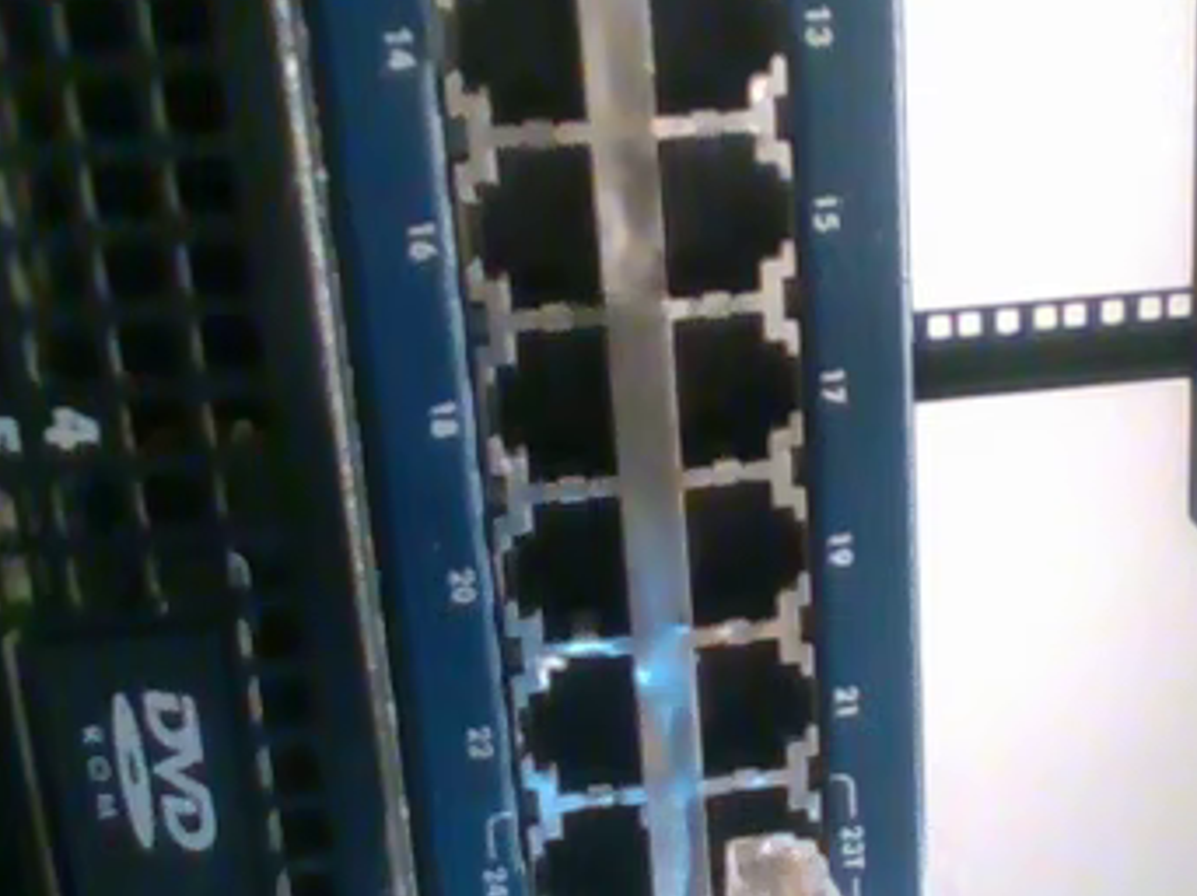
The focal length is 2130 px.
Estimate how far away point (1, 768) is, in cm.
16.2
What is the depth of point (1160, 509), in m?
2.91
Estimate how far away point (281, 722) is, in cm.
16.5
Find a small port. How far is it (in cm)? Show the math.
Position in the image: (733, 376)
Edges: (734, 316), (743, 459)
Apparent size = sqrt((743 - 734)^2 + (459 - 316)^2) = 143 px
Real size: about 1.2 cm
Depth = focal length * real size / apparent size = 2130 * 1.2 / 143 = 17.9 cm
